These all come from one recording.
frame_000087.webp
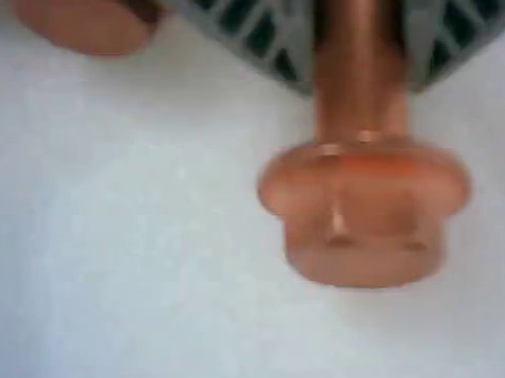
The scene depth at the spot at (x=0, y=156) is 5.3 inches.
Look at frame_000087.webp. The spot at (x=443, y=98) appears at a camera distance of 4.9 inches.
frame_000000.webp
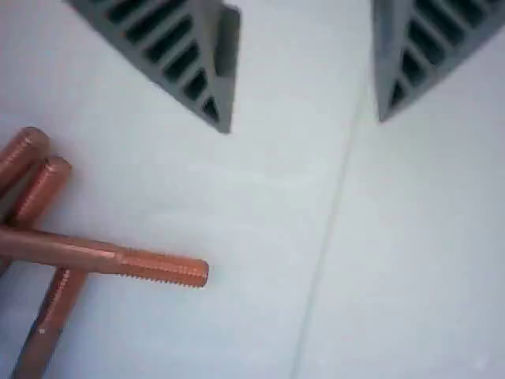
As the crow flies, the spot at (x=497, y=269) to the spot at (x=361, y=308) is 3.2 inches.
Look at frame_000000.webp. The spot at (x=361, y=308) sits 7.5 inches from the camera.
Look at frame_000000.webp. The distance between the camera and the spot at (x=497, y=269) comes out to 7.8 inches.
